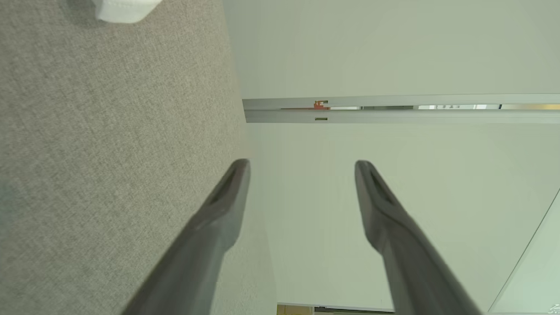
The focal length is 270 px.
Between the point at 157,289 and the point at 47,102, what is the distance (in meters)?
0.13

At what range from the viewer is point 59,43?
13.6 cm

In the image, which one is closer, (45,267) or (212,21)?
(45,267)

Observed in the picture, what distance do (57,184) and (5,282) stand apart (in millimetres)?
48

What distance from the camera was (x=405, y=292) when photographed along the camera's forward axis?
2.66 inches

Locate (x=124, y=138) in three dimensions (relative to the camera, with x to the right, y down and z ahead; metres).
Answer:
(-0.102, -0.013, 0.180)

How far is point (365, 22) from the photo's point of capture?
61.3 cm

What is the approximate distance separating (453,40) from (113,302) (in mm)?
762

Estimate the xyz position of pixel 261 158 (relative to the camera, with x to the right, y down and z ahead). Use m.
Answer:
(-0.058, 0.000, 0.862)

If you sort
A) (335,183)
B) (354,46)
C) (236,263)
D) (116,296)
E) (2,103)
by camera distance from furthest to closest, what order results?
1. (335,183)
2. (354,46)
3. (236,263)
4. (116,296)
5. (2,103)

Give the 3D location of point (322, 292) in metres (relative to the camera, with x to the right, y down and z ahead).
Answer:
(0.194, 0.610, 1.210)

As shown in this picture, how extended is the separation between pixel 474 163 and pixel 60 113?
3.018 ft

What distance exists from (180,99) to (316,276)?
1100 mm

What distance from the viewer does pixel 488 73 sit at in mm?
618

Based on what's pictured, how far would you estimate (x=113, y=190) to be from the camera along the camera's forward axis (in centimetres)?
17.3

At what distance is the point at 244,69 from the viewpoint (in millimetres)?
716

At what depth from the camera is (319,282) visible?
1176mm

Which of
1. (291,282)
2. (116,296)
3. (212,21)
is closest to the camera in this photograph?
(116,296)

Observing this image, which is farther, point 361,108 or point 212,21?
point 361,108

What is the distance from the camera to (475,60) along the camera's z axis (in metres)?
0.61

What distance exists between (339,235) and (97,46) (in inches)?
38.33

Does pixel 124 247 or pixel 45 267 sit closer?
pixel 45 267

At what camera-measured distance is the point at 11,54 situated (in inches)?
4.57
